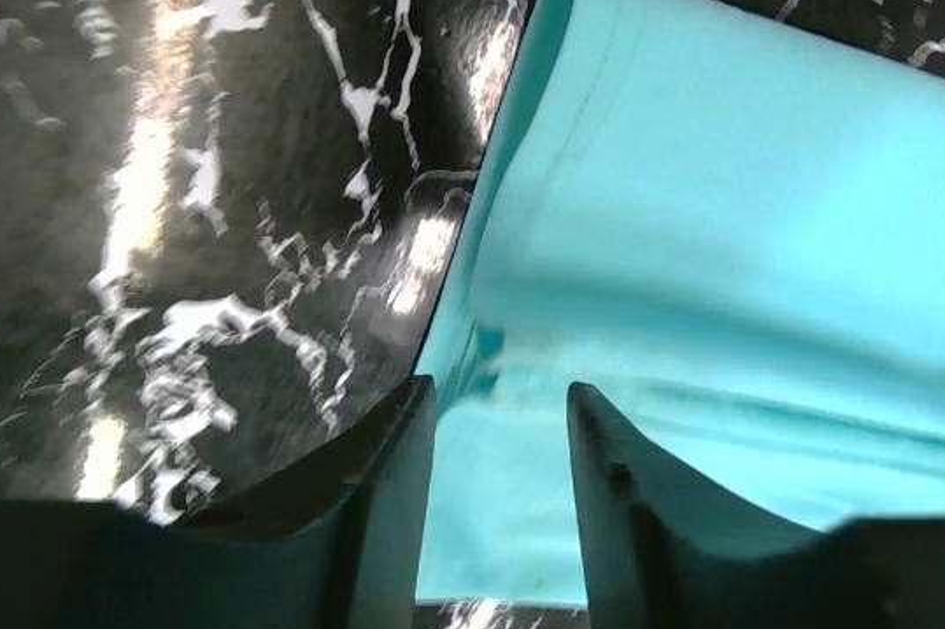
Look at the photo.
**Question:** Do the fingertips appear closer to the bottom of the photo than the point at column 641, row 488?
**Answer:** No.

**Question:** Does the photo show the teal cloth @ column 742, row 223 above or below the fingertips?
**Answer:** Above.

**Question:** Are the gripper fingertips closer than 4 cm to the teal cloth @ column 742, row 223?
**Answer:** No.

